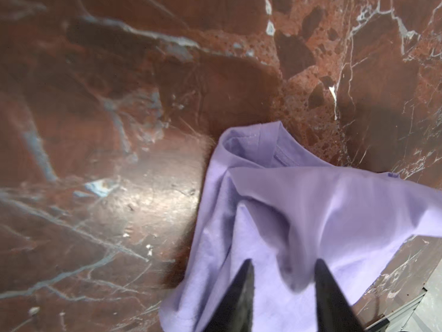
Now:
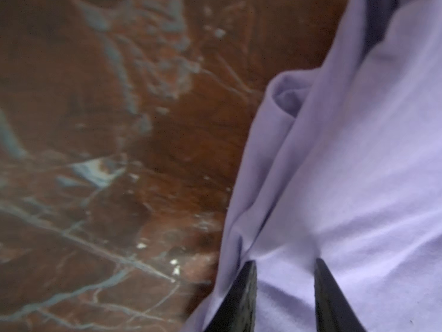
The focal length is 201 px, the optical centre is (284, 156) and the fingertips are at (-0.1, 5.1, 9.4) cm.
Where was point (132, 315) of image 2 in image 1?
[115, 288]
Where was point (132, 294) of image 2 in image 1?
[116, 271]
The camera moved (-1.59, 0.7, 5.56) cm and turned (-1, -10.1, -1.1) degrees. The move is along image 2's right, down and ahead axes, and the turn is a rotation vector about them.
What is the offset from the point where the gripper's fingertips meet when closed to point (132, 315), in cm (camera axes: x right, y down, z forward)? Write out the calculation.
Same point in image 1: (115, 288)
Lens distortion: small
Without the rotation = (115, 288) rotated by (1, 10.1, 1.1) degrees = (167, 266)
Disparity in y = 266 - 315 = -49 px
Pixels from centre = 266 - 156 = 110 px
Depth = (focal length * move down - pixels from centre * move ahead) / disparity = (201 * 0.7 - 110 * 5.56) / (-49) = (140.7 - 611.6) / (-49) = -470.9 / (-49) = 9.6 cm
Right of the camera ~ -7.3 cm
Down from the camera ~ 7.1 cm
From the fingertips = (right, down, depth) - fingertips = (-7.3, 7.1, 9.6) - (-0.1, 5.1, 9.4) = (-7.2, 2.0, 0.2) cm
Between the fingers? no
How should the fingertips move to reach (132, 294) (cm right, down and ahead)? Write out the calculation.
Same point in image 1: (116, 271)
Lens distortion: small
Without the rotation = (116, 271) rotated by (1, 10.1, 1.1) degrees = (168, 251)
Disparity in y = 251 - 294 = -43 px
Pixels from centre = 251 - 156 = 95 px
Depth = (focal length * move down - pixels from centre * move ahead) / disparity = (201 * 0.7 - 95 * 5.56) / (-43) = (140.7 - 528.2) / (-43) = -387.5 / (-43) = 9.0 cm
Right of the camera ~ -6.8 cm
Down from the camera ~ 5.8 cm
From the fingertips = (right, down, depth) - fingertips = (-6.8, 5.8, 9.0) - (-0.1, 5.1, 9.4) = (-6.7, 0.7, -0.4) cm
Between the fingers? no
